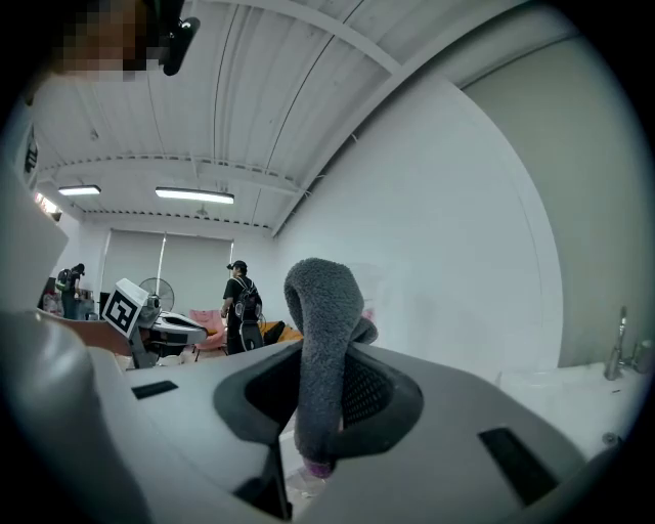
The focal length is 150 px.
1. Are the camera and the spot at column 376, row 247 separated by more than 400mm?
yep
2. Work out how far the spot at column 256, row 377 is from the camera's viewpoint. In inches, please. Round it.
2in
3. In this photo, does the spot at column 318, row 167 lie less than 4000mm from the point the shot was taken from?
yep
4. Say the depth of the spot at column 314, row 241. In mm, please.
1859mm
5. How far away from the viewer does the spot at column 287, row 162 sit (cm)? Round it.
172cm
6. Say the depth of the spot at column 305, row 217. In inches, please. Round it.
86in
